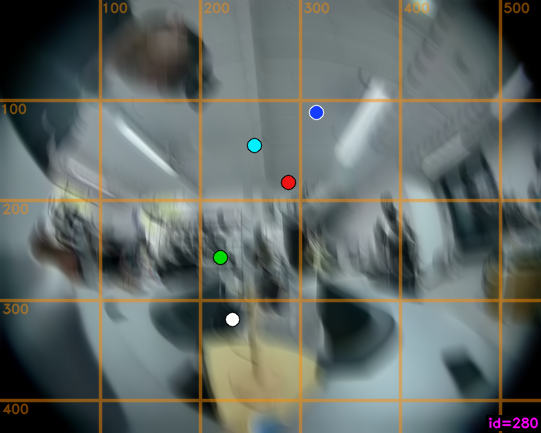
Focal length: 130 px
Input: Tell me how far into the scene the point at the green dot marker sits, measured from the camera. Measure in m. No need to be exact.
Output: 2.4 m
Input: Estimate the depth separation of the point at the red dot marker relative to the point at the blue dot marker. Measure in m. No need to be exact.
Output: 1.8 m
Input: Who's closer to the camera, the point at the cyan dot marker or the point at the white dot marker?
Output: The point at the white dot marker
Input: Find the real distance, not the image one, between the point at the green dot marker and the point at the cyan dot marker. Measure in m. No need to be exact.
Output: 2.2 m
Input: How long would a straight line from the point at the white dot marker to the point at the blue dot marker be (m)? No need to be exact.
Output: 2.7 m
